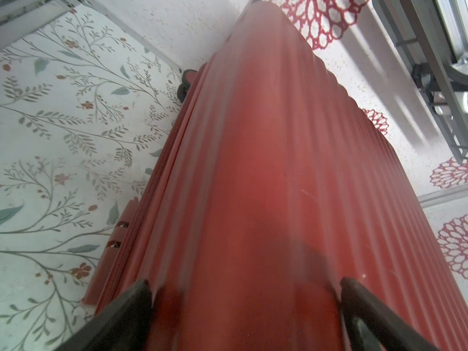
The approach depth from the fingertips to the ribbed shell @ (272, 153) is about 53 millimetres.
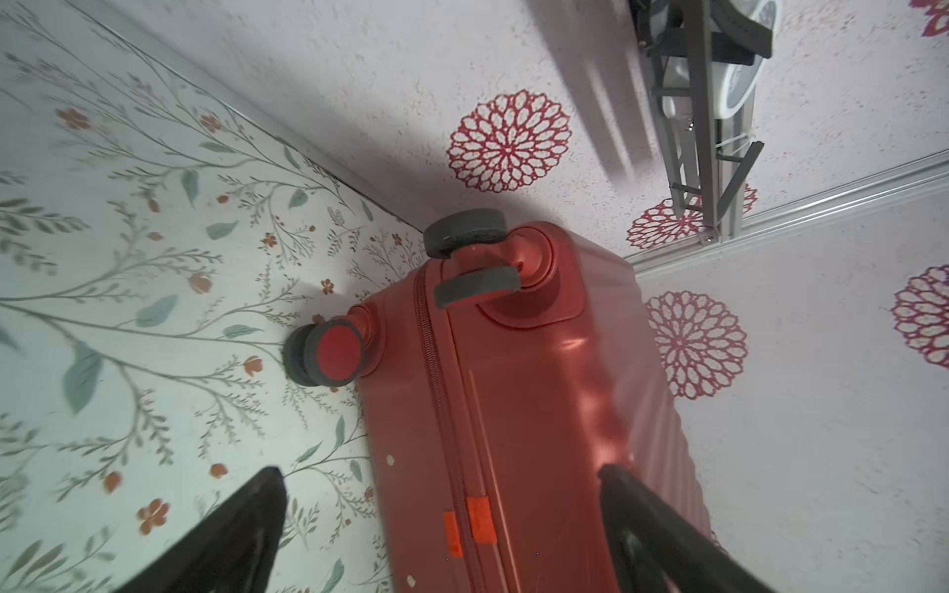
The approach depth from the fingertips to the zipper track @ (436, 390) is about 143 millimetres.
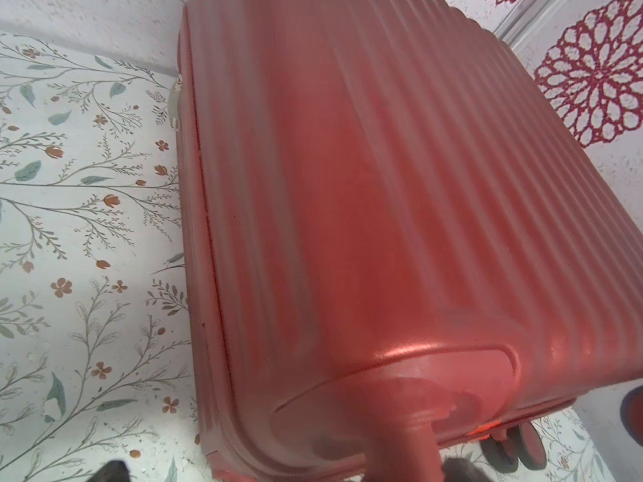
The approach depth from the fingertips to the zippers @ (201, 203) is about 155 millimetres.
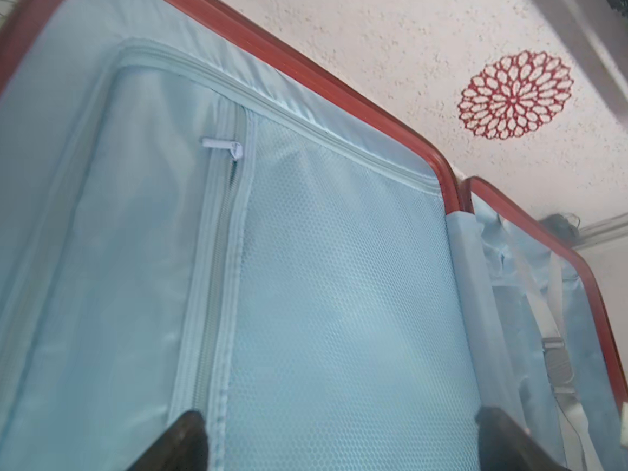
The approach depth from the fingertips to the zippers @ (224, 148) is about 169 millimetres.
